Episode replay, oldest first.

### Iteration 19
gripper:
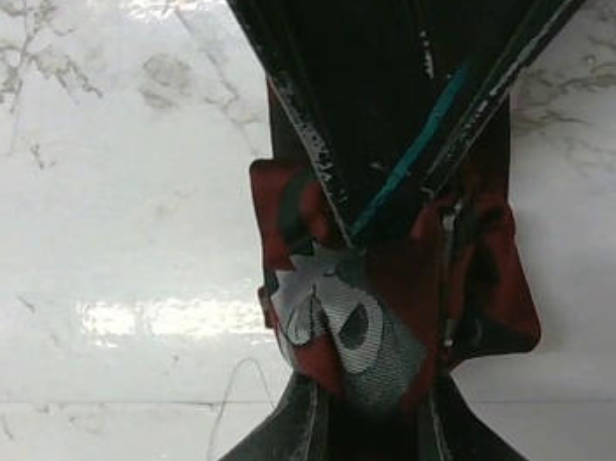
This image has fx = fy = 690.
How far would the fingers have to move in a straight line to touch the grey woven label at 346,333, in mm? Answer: 38 mm

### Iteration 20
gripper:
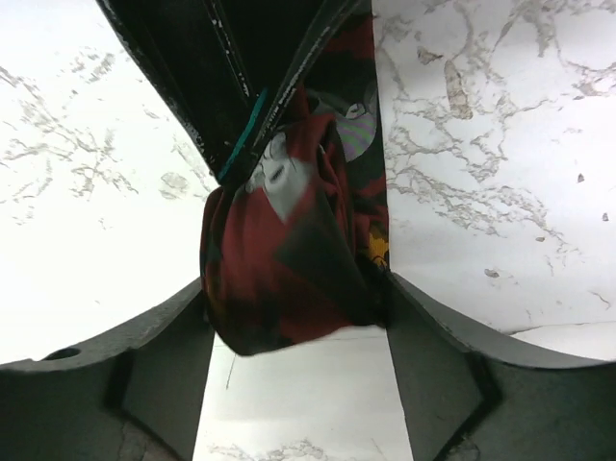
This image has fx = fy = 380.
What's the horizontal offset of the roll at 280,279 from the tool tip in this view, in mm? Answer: 7 mm left
